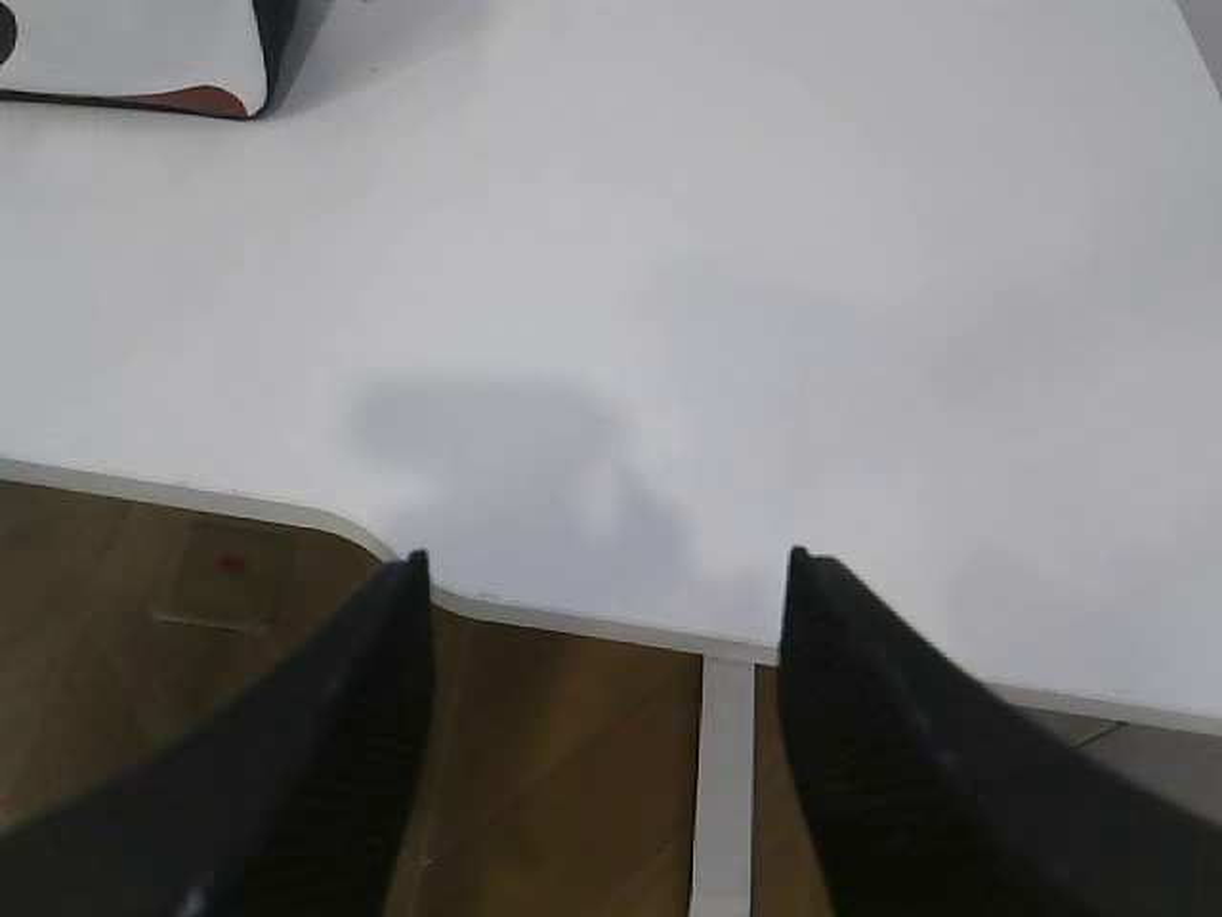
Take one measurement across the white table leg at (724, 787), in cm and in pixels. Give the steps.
Actual size ≈ 6.8 cm
Endpoints: (698, 786), (754, 790)
Apparent size = √((754 - 698)² + (790 - 786)²) = 56 px
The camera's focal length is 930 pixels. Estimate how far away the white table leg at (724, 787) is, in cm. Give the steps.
Distance = focal length · actual size / apparent size = 930 · 6.8 / 56 = 112.9 cm
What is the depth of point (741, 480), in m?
0.388
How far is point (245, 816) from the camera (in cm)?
6.7
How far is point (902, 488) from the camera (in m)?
0.400
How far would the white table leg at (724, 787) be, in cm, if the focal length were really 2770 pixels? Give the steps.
Distance = focal length · actual size / apparent size = 2770 · 6.8 / 56 = 336.4 cm
